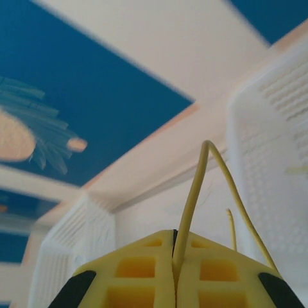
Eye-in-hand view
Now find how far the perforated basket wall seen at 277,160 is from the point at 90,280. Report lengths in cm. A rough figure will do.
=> It comes to 33 centimeters.
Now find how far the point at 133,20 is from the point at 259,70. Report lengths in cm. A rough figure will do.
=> It comes to 17 centimeters.
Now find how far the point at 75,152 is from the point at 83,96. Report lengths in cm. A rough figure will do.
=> It comes to 17 centimeters.
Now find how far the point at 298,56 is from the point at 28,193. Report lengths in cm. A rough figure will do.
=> It comes to 69 centimeters.
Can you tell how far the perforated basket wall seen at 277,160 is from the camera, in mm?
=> 330 millimeters.
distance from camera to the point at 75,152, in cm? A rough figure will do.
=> I'd estimate 51 centimeters.
